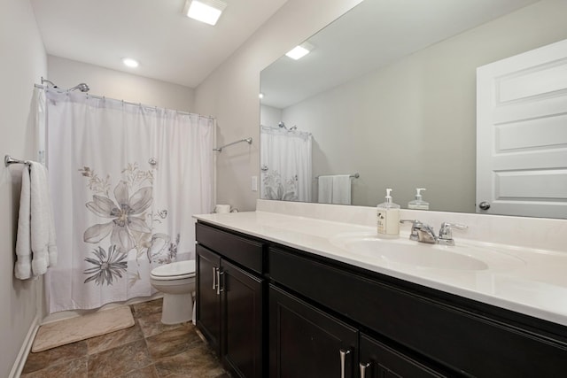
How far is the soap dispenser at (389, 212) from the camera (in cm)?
103.0
